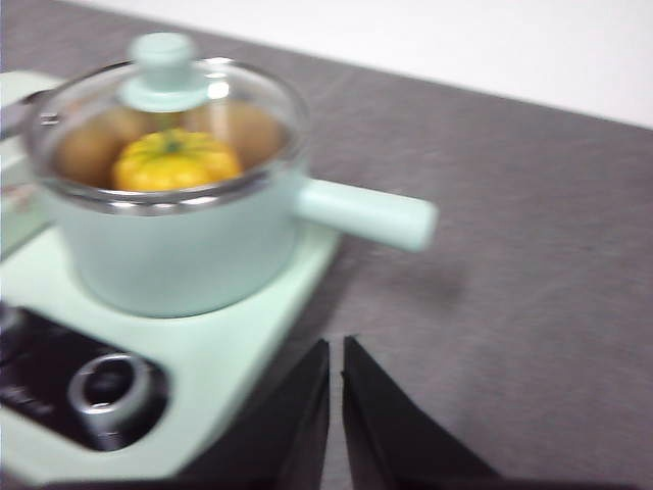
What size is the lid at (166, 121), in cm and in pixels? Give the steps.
True size ≈ 15.4 cm
Opposite edges: (29, 151), (296, 94)
Size in the image = sqrt((296 - 29)^2 + (151 - 94)^2) = 273 px
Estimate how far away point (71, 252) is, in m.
0.265
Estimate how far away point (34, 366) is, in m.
0.244
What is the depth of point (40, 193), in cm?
24.0
